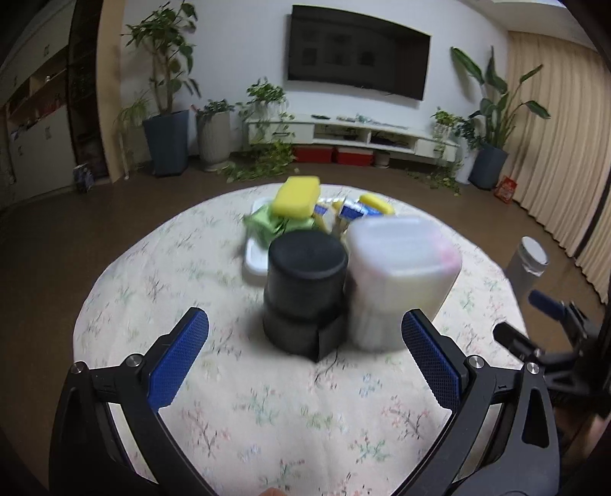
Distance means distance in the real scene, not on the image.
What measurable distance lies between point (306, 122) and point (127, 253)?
164.0cm

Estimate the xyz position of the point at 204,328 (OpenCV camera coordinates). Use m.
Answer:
(-0.048, 0.040, 0.102)

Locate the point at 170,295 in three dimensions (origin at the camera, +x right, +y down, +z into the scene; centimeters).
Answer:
(-17.6, 6.7, 27.2)

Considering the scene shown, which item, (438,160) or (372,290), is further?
(438,160)

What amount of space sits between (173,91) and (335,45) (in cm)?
136.1

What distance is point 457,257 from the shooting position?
7.10 inches

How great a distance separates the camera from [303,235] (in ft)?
0.68

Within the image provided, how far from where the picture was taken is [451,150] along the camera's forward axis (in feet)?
5.96

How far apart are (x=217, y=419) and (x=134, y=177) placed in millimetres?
2292

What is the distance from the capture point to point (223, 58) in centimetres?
145.2

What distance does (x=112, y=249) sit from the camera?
1006 mm

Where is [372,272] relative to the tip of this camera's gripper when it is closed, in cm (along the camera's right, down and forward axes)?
(5.4, -1.4, 4.8)

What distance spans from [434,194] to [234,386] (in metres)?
1.99

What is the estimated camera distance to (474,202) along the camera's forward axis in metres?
1.75

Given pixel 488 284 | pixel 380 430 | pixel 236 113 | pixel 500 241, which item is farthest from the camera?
pixel 236 113

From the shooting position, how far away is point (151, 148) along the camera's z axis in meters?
1.49

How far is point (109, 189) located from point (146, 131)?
0.68 metres

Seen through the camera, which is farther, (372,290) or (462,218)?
(462,218)

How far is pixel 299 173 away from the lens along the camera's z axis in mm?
1760

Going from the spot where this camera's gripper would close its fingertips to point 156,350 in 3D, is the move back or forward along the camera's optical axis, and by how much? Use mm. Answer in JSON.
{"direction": "back", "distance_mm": 63}

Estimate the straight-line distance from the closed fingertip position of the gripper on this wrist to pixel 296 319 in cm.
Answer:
7.0

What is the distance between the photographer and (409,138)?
1867 mm

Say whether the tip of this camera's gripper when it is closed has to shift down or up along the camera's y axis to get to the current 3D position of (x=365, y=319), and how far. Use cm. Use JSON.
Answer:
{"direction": "down", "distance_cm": 3.4}

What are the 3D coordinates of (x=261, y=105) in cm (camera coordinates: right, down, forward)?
(-31.3, -104.9, 152.6)

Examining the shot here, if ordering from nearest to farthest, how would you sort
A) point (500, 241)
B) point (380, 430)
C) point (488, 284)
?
1. point (380, 430)
2. point (488, 284)
3. point (500, 241)

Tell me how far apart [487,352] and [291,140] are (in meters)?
1.78

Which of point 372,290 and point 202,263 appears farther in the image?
point 202,263
